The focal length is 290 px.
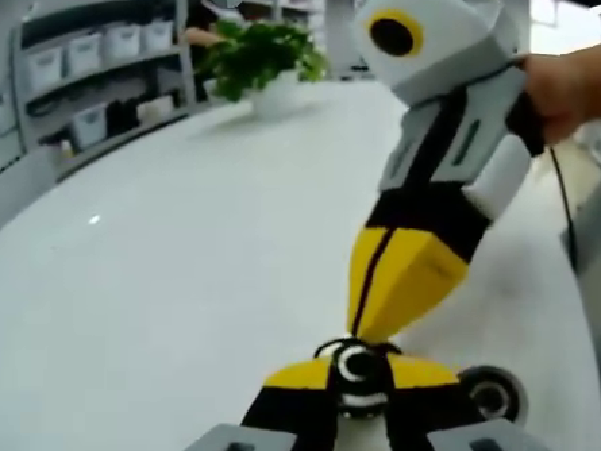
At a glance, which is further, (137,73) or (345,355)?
(137,73)

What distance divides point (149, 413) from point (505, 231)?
29.9 centimetres

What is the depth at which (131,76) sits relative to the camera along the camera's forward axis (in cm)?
207.8

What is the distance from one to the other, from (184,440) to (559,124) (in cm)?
27.4

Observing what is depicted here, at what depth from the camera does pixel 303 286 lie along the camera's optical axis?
195 mm

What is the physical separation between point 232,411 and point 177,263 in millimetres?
150

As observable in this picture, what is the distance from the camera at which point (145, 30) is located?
1.578 meters

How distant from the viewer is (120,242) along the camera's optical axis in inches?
11.50

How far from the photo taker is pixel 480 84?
10.0cm

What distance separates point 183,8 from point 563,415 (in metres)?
2.690

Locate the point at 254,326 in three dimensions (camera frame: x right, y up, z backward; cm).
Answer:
(-3.0, -6.2, -17.2)

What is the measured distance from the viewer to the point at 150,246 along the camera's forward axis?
0.274m

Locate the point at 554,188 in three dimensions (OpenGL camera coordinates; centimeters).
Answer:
(30.9, 4.8, -25.1)

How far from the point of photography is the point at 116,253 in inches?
10.76

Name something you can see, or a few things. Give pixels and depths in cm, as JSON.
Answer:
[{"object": "small metal wheel", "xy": [358, 367], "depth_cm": 11.8}]

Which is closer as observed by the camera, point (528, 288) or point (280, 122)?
point (528, 288)

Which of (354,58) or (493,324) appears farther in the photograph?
(354,58)

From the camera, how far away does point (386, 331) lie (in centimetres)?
9.8
